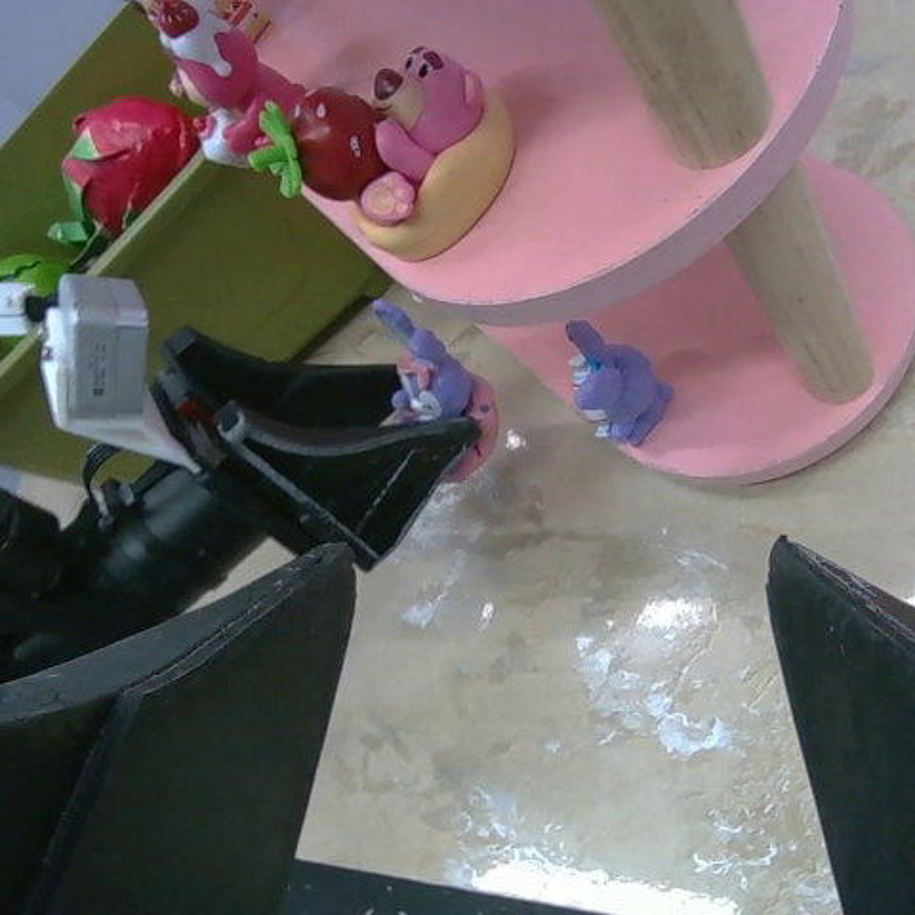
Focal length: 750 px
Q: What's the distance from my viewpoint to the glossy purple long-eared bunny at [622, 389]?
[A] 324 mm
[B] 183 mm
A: A
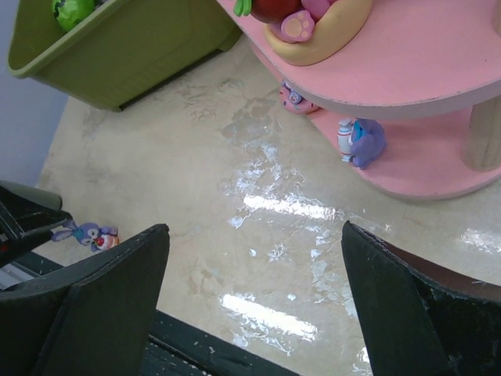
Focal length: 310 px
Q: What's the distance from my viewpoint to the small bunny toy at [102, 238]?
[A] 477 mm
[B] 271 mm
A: A
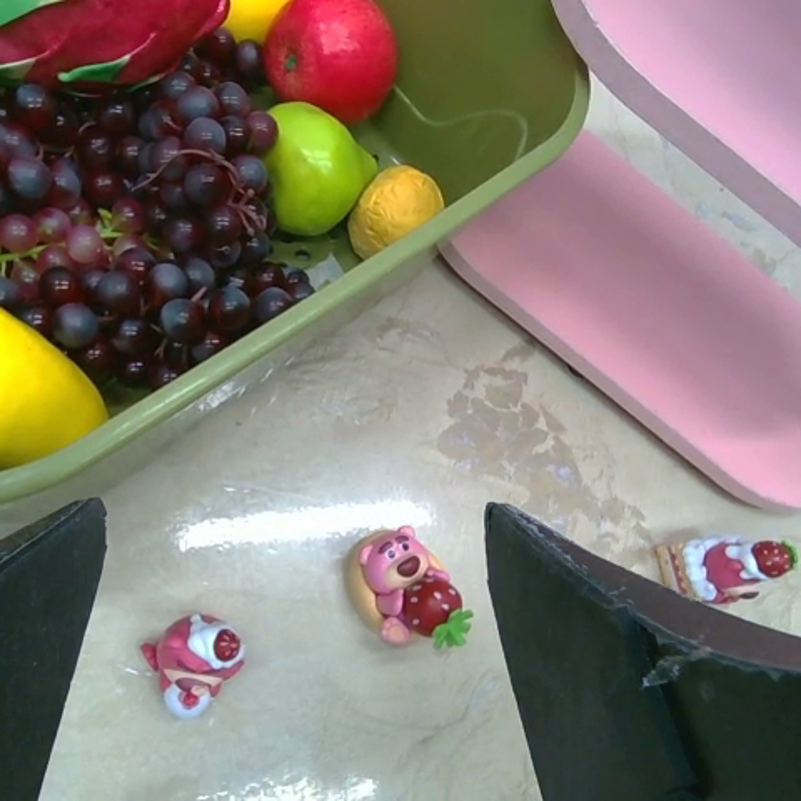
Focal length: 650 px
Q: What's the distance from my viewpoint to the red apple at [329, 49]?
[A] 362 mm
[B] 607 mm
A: A
